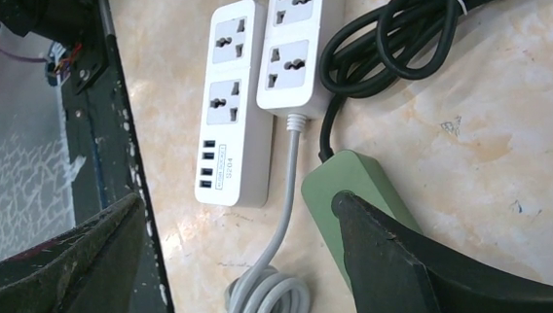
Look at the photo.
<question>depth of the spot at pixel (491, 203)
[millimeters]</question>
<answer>Approximately 233 mm</answer>
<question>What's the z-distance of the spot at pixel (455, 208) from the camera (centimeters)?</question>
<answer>Approximately 24.4 cm</answer>
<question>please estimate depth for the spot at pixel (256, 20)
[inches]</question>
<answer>Approximately 12.2 in</answer>
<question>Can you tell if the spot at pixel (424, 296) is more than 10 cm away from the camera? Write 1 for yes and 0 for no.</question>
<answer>0</answer>
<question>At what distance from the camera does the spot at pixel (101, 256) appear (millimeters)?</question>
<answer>Approximately 104 mm</answer>
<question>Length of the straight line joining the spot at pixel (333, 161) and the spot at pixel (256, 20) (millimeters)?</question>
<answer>Approximately 126 mm</answer>
